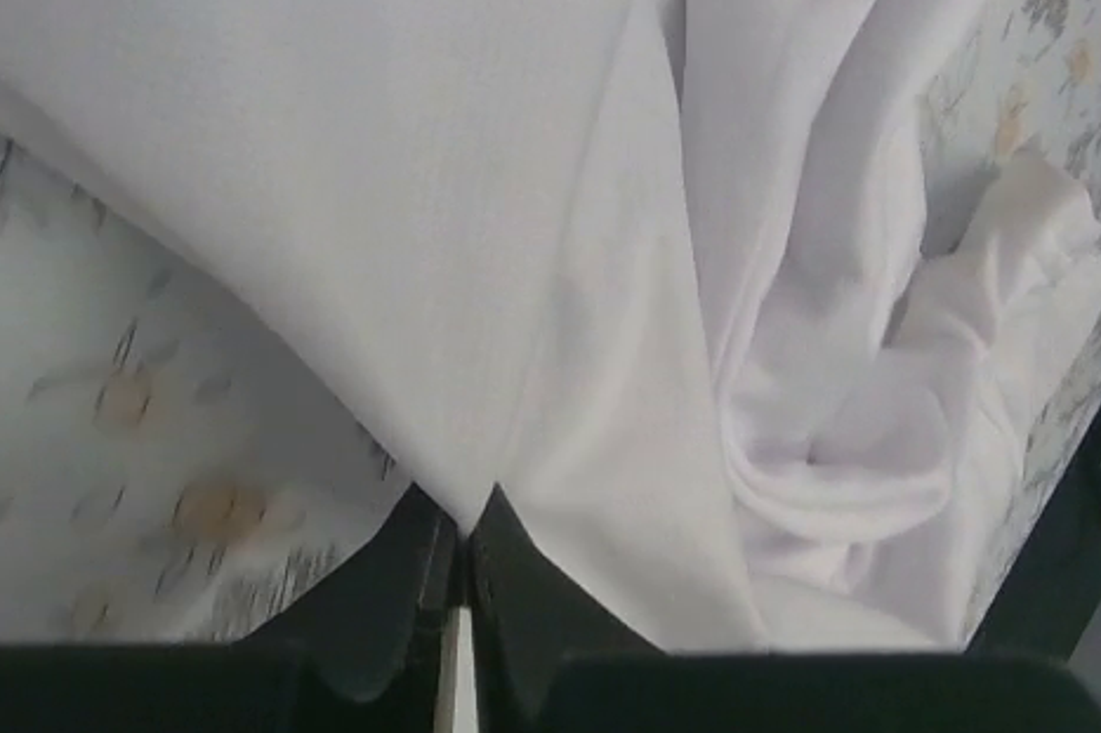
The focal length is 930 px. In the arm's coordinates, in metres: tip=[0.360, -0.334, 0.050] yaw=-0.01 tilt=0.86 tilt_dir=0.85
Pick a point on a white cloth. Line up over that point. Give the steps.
White cloth: at (368, 50)
Spot straight below the gripper: (367, 439)
Error right in the image ≈ -0.002 m
Error up in the image ≈ 0.068 m
Image right, in the arm's axes = (cos(yaw), sin(yaw)) = (cos(-0.01), sin(-0.01)) = (1.000, -0.010)
Image up, in the arm's axes = (-sin(yaw), cos(yaw)) = (0.010, 1.000)
Move = error right · image right + error up · image up = -0.002 · (1.000, -0.010) + 0.068 · (0.010, 1.000) = (-0.001, 0.068) m
Target = tip + move = (0.360, -0.334) + (-0.001, 0.068) = (0.359, -0.266) m
Length of the move = √((-0.001)² + 0.068²) = 0.068 m
Lined up already (within 0.02 m)? 0.068 ≥ 0.02, so no
